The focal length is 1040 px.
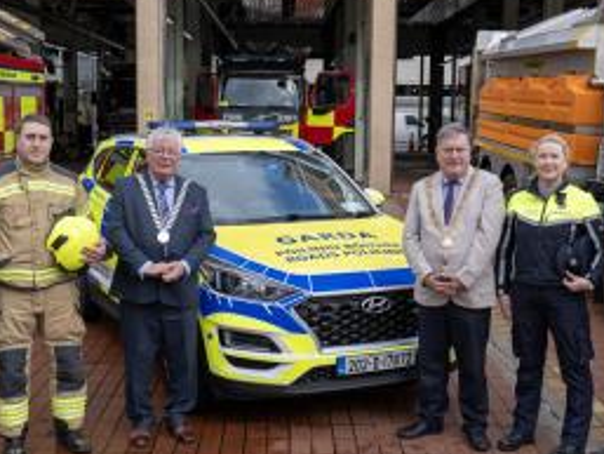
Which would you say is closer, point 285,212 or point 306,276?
point 306,276

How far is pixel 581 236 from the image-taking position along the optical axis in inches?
213

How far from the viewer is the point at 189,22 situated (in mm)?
25862

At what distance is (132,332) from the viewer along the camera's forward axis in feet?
18.7

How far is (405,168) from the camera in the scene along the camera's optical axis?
26178 millimetres

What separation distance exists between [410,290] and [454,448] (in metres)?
0.95

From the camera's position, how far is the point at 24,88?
558 inches

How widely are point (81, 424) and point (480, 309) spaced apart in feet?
7.38

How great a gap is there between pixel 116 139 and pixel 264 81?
1200 cm

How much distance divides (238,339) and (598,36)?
5.66 meters

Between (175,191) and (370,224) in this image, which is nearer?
(175,191)

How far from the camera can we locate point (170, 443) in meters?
5.74

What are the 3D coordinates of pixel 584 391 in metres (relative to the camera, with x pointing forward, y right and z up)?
(5.54, 1.50, -0.88)

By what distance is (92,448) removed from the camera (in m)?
5.65

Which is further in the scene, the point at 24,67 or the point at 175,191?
the point at 24,67

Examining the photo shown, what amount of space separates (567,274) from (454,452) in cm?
116

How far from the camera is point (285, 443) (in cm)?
578

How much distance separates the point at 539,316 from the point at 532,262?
1.03 feet

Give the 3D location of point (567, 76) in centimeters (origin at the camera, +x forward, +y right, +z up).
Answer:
(1034, 262, 148)

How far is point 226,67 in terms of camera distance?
20.5 m

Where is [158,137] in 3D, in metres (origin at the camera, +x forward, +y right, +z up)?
(5.69, -0.79, 0.49)

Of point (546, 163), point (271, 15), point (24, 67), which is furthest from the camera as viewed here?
point (271, 15)

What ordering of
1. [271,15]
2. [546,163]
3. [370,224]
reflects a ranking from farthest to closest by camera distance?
[271,15] → [370,224] → [546,163]
